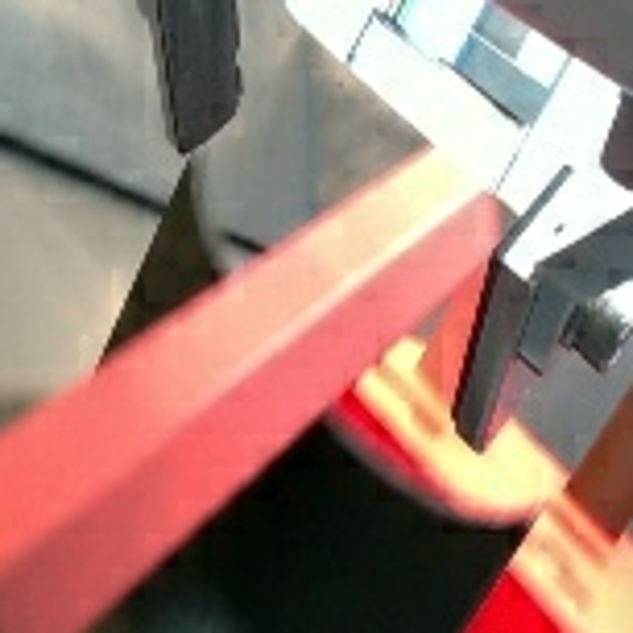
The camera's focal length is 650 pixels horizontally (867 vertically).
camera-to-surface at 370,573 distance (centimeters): 15.4
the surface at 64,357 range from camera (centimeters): 22.5
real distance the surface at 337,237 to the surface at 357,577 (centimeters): 6.2
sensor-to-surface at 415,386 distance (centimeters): 29.8
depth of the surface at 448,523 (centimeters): 14.7
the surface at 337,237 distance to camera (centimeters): 15.6
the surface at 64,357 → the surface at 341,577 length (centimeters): 12.2
